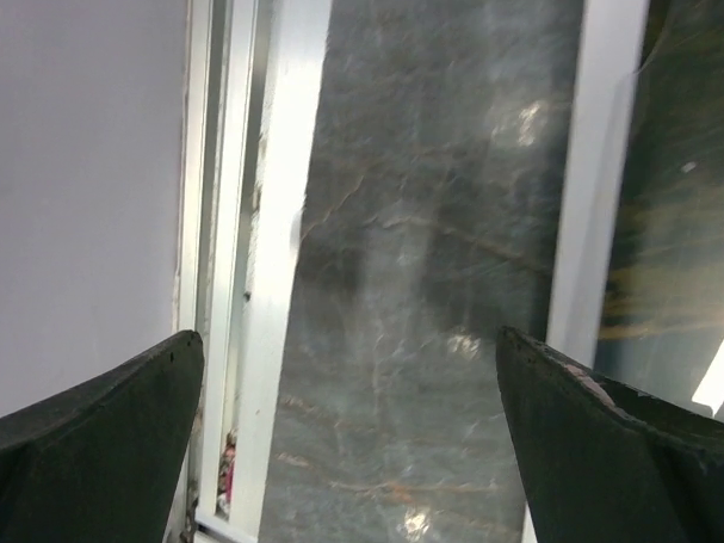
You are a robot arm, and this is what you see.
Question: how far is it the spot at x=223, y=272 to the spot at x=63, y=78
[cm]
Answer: 9.2 centimeters

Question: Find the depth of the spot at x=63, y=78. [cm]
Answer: 16.7 centimeters

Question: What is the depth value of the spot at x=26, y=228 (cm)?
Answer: 17.0 centimeters

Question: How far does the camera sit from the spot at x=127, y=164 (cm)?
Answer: 20.3 centimeters

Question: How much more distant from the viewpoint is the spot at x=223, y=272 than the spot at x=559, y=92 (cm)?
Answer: 9.4 centimeters

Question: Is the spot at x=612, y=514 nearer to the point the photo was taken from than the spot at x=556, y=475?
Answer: yes

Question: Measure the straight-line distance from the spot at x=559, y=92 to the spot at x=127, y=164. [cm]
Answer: 16.1 centimeters

